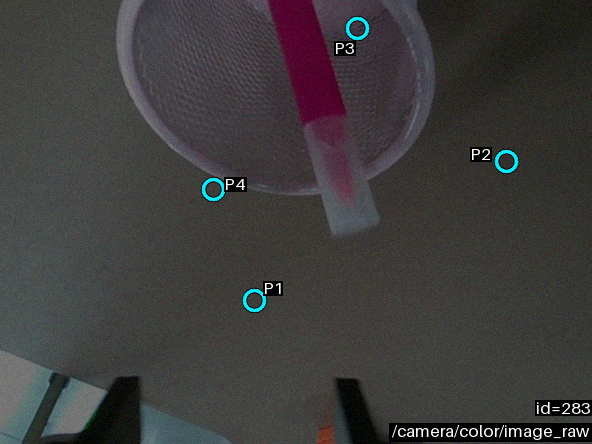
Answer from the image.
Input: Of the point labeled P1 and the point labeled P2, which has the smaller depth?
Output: the point labeled P2
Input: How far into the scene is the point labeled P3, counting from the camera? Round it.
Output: about 22 cm
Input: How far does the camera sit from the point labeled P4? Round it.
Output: about 34 cm
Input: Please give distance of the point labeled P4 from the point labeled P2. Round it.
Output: about 17 cm
